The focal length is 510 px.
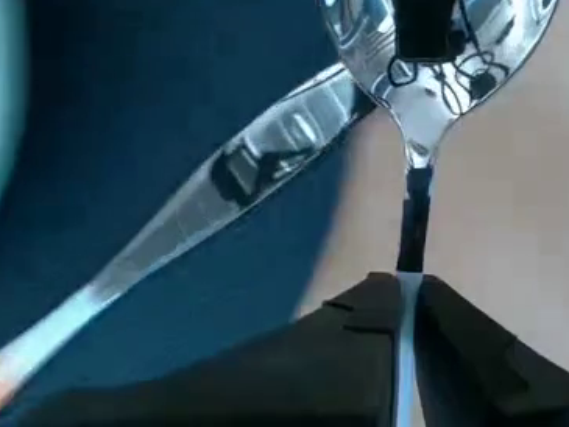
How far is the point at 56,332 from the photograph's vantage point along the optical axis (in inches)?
7.08

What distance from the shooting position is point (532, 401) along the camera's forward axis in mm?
54

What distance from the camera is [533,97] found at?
0.133 m

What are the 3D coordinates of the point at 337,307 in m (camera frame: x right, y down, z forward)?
(0.009, 0.016, 0.084)

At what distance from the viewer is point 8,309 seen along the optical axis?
181mm

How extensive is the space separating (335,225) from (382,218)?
0.014 meters

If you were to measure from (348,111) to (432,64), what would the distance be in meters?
0.041

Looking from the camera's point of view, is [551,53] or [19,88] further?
[19,88]

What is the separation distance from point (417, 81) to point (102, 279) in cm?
12.1

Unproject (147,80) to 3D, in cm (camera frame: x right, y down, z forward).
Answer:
(-3.9, -3.8, 15.3)

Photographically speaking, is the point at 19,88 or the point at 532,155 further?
the point at 19,88

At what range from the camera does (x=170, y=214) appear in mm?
162

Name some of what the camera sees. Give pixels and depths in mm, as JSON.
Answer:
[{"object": "spoon", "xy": [440, 10], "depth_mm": 92}]

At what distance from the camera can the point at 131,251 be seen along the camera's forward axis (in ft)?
0.549

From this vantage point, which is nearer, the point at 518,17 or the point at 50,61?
the point at 518,17

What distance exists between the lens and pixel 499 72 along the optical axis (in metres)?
0.095

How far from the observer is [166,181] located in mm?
159

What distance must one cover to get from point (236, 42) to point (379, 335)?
0.101 m
